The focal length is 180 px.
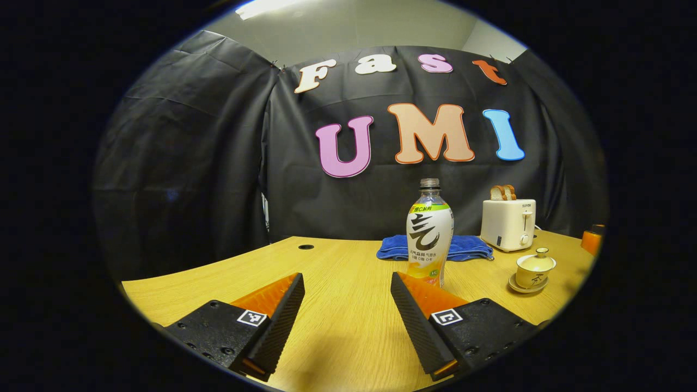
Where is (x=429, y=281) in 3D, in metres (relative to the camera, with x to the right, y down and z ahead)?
(0.109, 0.128, 0.196)

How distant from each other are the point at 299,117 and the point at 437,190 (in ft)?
3.054

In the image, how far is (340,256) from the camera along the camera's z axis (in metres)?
0.508

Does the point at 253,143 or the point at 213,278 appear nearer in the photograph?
the point at 213,278

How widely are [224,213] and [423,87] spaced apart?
116.7 cm

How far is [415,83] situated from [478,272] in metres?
0.945

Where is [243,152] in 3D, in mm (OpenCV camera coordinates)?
(-528, -262, 725)

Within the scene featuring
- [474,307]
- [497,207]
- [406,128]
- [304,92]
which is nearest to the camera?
[474,307]

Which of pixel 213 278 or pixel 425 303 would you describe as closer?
pixel 425 303

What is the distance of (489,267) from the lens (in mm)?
293

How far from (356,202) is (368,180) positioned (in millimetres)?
126

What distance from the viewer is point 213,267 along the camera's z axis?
0.327 m

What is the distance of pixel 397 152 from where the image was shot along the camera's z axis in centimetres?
71.0

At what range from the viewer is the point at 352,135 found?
784 mm

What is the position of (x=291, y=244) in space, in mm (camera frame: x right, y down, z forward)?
(-231, 205, 634)

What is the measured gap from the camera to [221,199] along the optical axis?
617mm

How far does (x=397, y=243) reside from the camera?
513 millimetres

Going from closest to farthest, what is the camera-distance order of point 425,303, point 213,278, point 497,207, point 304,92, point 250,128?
point 425,303 → point 213,278 → point 497,207 → point 250,128 → point 304,92

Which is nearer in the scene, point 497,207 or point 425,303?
point 425,303

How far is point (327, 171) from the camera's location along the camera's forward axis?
0.843m

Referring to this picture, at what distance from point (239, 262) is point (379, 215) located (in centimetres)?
59.7

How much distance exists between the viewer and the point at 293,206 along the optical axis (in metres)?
0.820

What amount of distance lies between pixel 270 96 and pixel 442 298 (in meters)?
1.254
